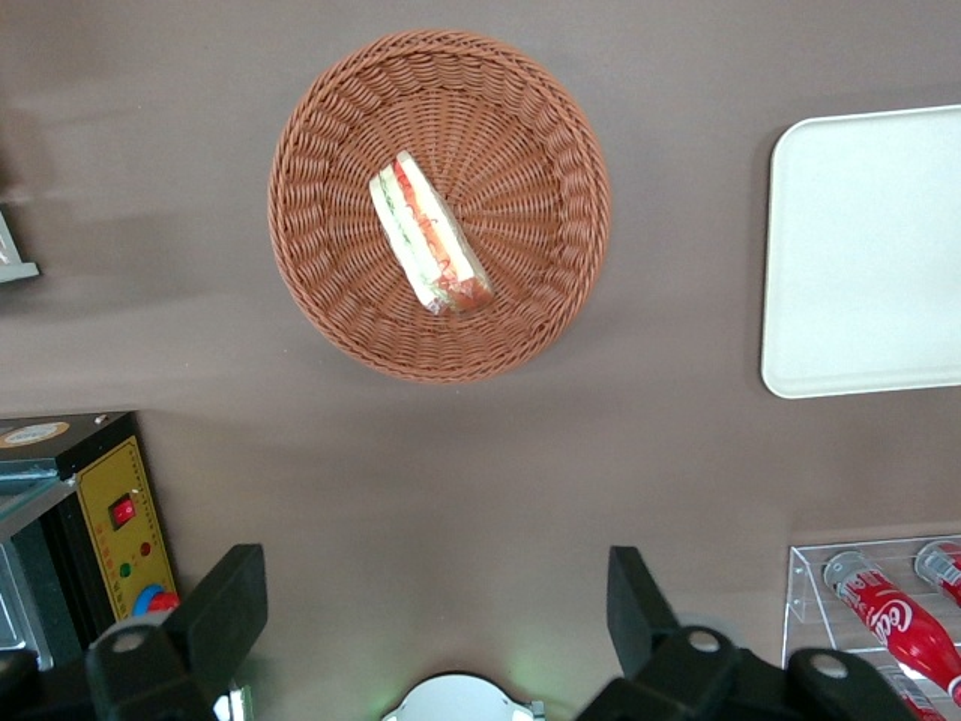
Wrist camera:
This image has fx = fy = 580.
In the photo, does the sandwich @ (428, 241) sit to the right or to the left of the fingertips?
=> Left
Robot gripper question: is the basket @ (526, 135) within 230 mm of the fingertips in a straight line?
=> Nope
Quick one: down or up in the image to get the gripper clear of the sandwich @ (428, 241)?
=> Down
Is the gripper's fingertip position past the sandwich @ (428, 241) after moving 550 mm forward?
=> Yep
